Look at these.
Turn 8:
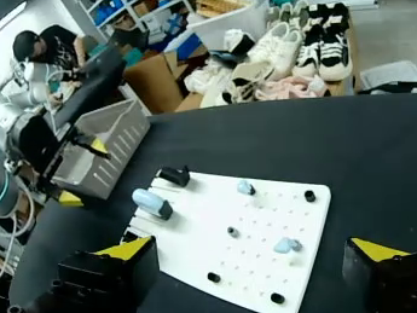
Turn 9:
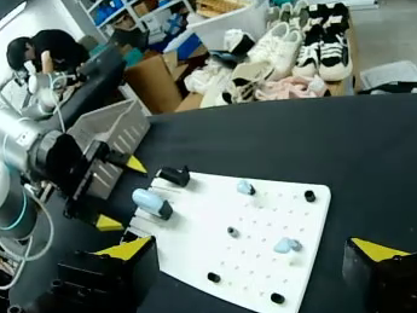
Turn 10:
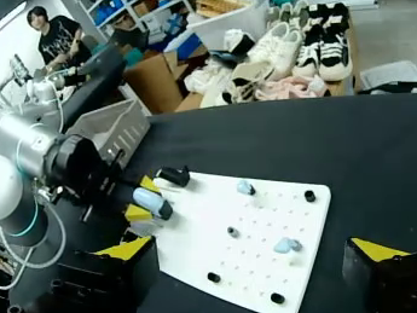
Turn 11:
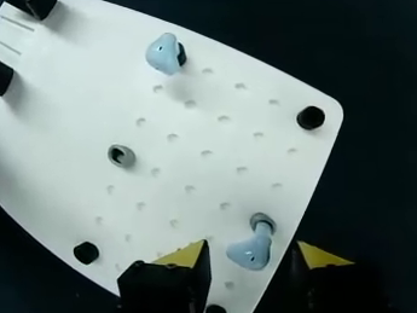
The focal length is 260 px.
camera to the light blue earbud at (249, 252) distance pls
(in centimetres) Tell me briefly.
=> 9.7 centimeters or so.
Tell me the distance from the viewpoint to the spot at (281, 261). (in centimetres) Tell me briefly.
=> Approximately 13.3 centimeters.
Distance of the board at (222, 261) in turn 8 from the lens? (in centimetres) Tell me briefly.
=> 28.3 centimeters, roughly.
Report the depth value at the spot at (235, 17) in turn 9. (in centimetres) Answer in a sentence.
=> It's roughly 106.2 centimeters from the lens.
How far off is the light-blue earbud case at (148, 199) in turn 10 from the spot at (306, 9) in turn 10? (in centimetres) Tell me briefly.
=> Just about 109.9 centimeters.
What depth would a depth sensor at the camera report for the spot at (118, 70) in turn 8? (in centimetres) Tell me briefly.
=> About 148.3 centimeters.
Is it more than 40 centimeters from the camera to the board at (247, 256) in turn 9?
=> No
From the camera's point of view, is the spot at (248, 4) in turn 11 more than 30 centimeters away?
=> No
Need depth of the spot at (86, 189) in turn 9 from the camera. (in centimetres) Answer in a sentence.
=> The camera is 37.7 centimeters from the spot at (86, 189) in turn 9.
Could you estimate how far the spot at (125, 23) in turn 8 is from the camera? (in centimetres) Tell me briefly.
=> Estimated at 394.3 centimeters.
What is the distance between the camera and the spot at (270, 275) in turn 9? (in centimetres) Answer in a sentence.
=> The depth is 24.3 centimeters.
